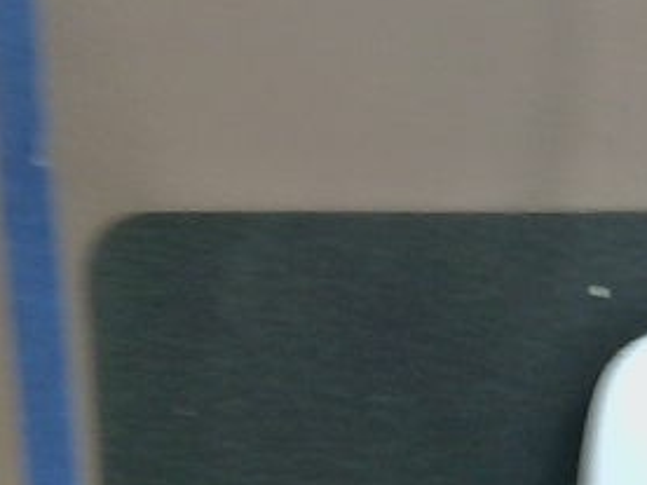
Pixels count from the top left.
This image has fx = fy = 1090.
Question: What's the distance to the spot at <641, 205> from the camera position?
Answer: Maybe 0.189 metres.

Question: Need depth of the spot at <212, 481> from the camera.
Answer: The camera is 0.191 metres from the spot at <212, 481>.

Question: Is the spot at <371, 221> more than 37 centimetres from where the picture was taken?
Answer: No.

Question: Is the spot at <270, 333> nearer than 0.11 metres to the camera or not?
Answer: No.

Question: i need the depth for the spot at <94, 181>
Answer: It's 0.188 metres away.

